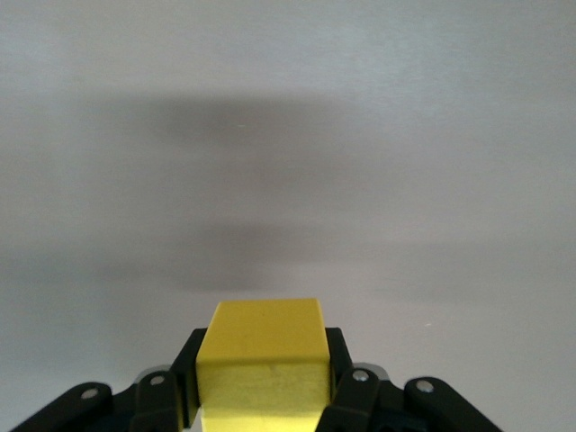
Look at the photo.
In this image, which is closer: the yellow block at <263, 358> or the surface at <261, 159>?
The yellow block at <263, 358> is closest.
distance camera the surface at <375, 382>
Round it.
The camera is 0.11m from the surface at <375, 382>.
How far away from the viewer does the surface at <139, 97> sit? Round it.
Approximately 0.25m.
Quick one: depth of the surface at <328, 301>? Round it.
0.30m or so.
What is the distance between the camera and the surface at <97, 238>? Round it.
0.29m, roughly.
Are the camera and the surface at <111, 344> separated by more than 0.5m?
No
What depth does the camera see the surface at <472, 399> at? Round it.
About 0.33m.
